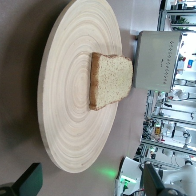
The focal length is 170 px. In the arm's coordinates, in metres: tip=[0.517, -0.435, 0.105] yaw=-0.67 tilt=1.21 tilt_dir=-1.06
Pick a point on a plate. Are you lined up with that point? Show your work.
Plate: at (69, 120)
Where the gripper would land if it went straight down: (6, 146)
Gap right in the image ~ 0.107 m
Gap up in the image ~ -0.017 m, ignoring height (the point only appears above the landing spot because of the viewpoint)
Image right, in the arm's axes = (cos(yaw), sin(yaw)) = (cos(-0.67), sin(-0.67)) = (0.784, -0.621)
Image up, in the arm's axes = (-sin(yaw), cos(yaw)) = (0.621, 0.784)
Move = gap right * image right + gap up * image up = 0.107 * (0.784, -0.621) + (-0.017) * (0.621, 0.784) = (0.073, -0.080) m
Target = tip + move = (0.517, -0.435) + (0.073, -0.080) = (0.590, -0.515) m
Length of the move = sqrt(0.073**2 + (-0.080)**2) = 0.108 m
Lined up (within 0.02 m)? 0.108 >= 0.02, so no
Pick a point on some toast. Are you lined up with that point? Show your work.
Toast: at (112, 80)
Where the gripper would land if it went straight down: (6, 146)
Gap right in the image ~ 0.243 m
Gap up in the image ~ 0.018 m
Image right, in the arm's axes = (cos(yaw), sin(yaw)) = (cos(-0.67), sin(-0.67)) = (0.784, -0.621)
Image up, in the arm's axes = (-sin(yaw), cos(yaw)) = (0.621, 0.784)
Move = gap right * image right + gap up * image up = 0.243 * (0.784, -0.621) + 0.018 * (0.621, 0.784) = (0.202, -0.137) m
Target = tip + move = (0.517, -0.435) + (0.202, -0.137) = (0.719, -0.572) m
Length of the move = sqrt(0.202**2 + (-0.137)**2) = 0.244 m
Lined up (within 0.02 m)? 0.244 >= 0.02, so no
